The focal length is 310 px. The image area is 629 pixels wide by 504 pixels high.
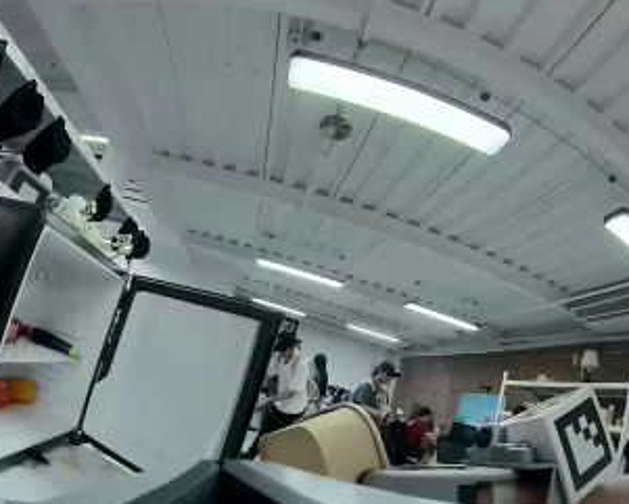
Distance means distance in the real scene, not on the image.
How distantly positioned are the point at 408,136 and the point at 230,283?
291.6 centimetres

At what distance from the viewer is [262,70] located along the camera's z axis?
2078 millimetres

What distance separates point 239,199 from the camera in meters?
3.719

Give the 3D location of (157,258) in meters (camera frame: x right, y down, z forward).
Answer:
(-2.182, 0.038, 4.085)

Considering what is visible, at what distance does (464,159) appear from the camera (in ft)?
8.208

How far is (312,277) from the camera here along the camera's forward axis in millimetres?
4501

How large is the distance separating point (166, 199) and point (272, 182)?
1.522 m

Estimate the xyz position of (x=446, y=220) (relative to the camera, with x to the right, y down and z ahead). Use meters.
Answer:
(1.346, -0.336, 3.336)

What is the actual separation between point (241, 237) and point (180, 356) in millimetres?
4212

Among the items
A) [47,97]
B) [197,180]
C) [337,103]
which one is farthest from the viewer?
[197,180]

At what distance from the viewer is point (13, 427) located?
0.386m

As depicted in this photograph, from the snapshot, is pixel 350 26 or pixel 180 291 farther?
pixel 350 26

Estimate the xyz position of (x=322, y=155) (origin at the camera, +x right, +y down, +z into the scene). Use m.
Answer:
(0.086, -0.811, 2.735)

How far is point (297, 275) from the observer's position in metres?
4.524

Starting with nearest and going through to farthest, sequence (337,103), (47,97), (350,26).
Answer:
(47,97) → (350,26) → (337,103)

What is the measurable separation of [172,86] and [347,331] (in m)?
3.828

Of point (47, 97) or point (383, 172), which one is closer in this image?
point (47, 97)

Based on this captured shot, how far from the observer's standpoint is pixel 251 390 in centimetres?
59.0

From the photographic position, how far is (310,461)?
199mm

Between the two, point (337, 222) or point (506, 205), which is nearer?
point (506, 205)

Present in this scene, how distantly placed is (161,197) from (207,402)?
3.666 meters

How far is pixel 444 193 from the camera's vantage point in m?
2.946

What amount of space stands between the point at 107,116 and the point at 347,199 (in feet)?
7.972
